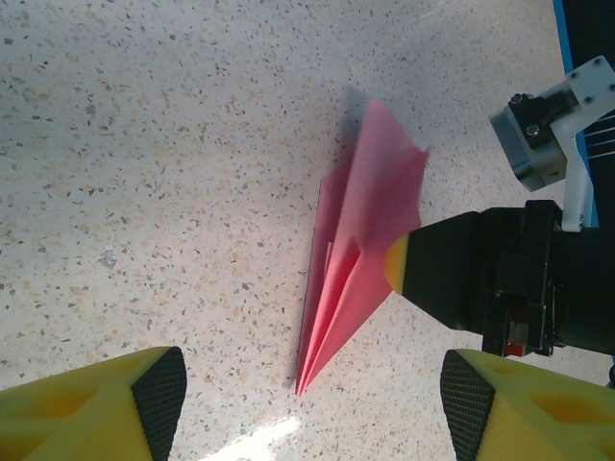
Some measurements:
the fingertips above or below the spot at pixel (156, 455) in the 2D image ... above
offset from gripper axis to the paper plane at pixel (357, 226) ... 3.2 cm right and 4.6 cm down
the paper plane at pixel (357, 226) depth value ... 26.8 cm
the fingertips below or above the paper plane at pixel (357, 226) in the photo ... below
